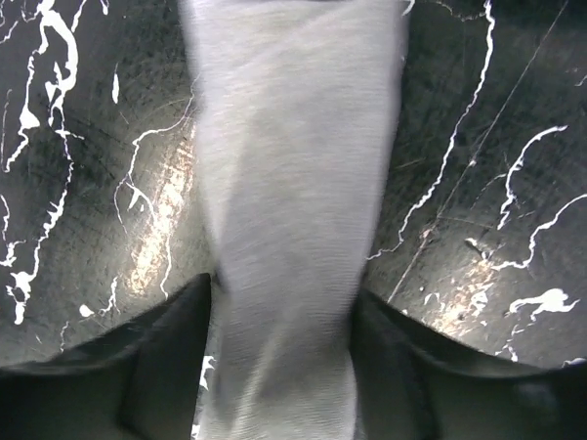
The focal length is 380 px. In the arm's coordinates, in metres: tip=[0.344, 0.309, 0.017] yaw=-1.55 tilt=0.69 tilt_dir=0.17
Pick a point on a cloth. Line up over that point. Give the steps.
Cloth: pixel (299, 75)
Where the gripper would land: (274, 288)
Error right in the image ≈ 0.010 m
Error up in the image ≈ 0.078 m
Image right, in the arm's axes = (cos(yaw), sin(yaw)) = (cos(-1.55), sin(-1.55)) = (0.021, -1.000)
Image up, in the arm's axes = (-sin(yaw), cos(yaw)) = (1.000, 0.021)
Move = error right * image right + error up * image up = 0.010 * (0.021, -1.000) + 0.078 * (1.000, 0.021) = (0.078, -0.008) m
New position = tip + move = (0.344, 0.309) + (0.078, -0.008) = (0.422, 0.301) m
Length of the move = sqrt(0.078^2 + (-0.008)^2) = 0.078 m
Already lined up (within 0.02 m)? 0.078 >= 0.02, so no
